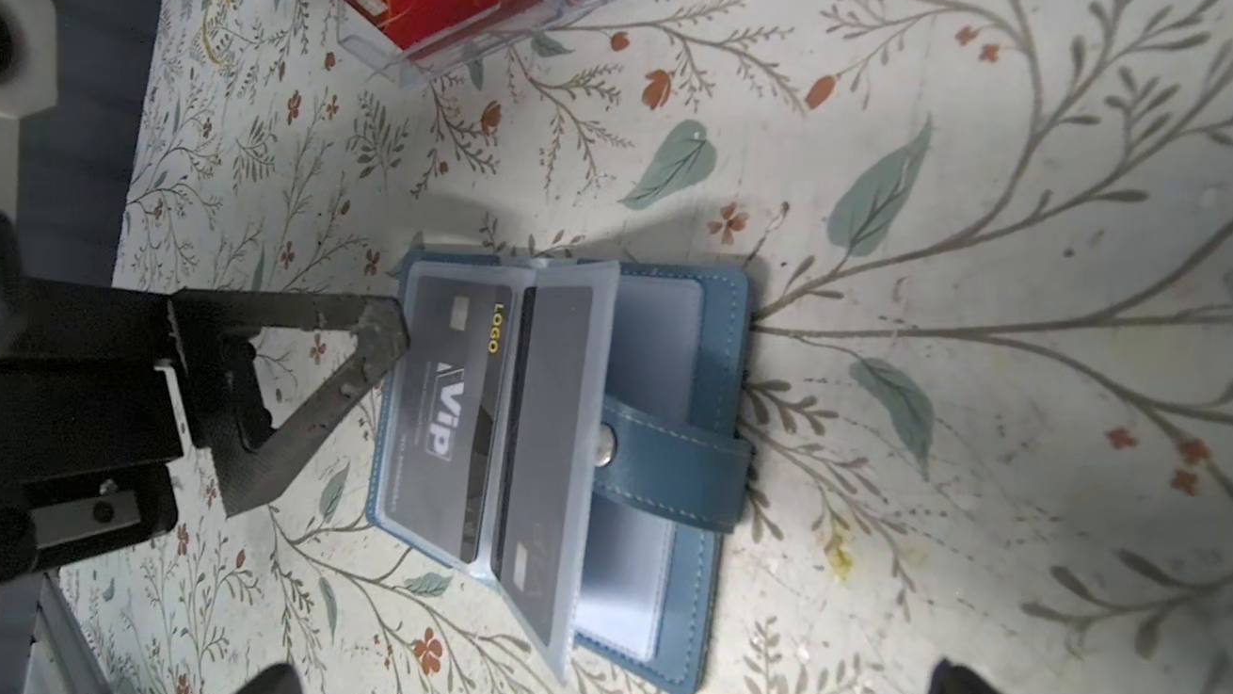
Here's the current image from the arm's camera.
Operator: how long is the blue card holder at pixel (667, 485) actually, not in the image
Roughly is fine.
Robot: about 10 centimetres
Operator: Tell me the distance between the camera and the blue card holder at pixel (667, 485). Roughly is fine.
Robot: about 15 centimetres
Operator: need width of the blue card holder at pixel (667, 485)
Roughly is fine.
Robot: about 4 centimetres
